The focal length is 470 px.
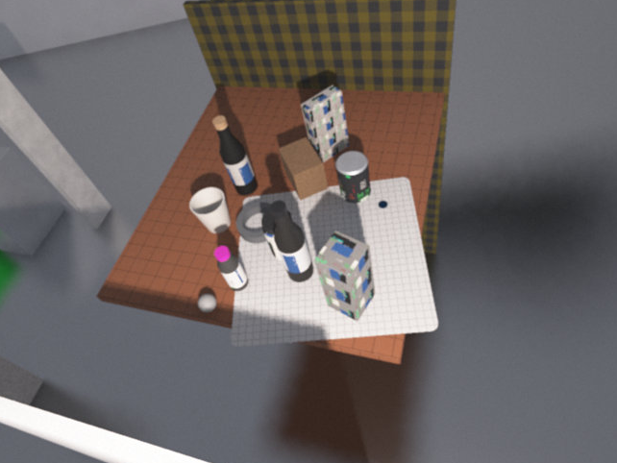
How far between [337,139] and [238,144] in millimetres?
266

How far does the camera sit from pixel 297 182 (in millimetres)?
1114

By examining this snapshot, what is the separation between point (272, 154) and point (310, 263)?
0.407 meters

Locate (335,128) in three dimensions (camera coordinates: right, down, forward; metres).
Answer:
(0.069, -0.262, 1.174)

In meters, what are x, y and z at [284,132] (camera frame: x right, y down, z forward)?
(-0.068, -0.285, 1.326)

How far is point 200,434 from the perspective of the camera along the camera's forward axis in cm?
169.9

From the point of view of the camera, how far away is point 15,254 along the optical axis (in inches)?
93.93

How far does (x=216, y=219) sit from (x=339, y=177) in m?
0.306

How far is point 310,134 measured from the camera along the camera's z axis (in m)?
1.158

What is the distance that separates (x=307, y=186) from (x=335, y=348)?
0.399 metres

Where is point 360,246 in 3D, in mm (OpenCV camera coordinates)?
(93, 26, 836)

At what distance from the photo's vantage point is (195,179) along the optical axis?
1.277 meters

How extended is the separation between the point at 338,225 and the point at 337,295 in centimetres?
24.2

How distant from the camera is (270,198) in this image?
1187 millimetres

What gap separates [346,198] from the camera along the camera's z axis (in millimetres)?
1122

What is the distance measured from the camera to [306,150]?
1135 millimetres

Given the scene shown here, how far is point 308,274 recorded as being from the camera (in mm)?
1014

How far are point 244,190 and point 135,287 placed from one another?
0.355 m
